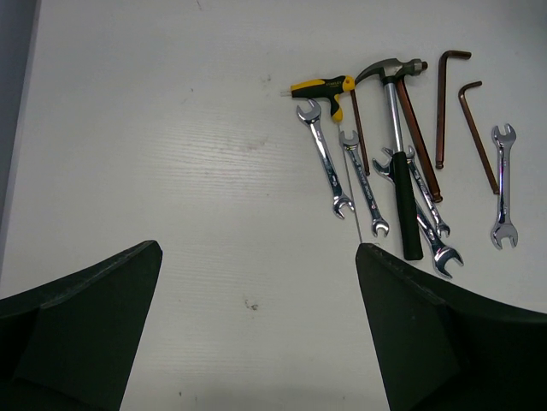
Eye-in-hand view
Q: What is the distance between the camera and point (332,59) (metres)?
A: 0.419 m
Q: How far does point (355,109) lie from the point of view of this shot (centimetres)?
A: 41.1 cm
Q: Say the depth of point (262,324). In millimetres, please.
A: 377 mm
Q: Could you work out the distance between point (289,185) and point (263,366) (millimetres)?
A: 208 mm
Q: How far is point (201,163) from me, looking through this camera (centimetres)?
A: 39.5 cm
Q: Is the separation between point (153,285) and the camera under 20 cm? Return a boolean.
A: true
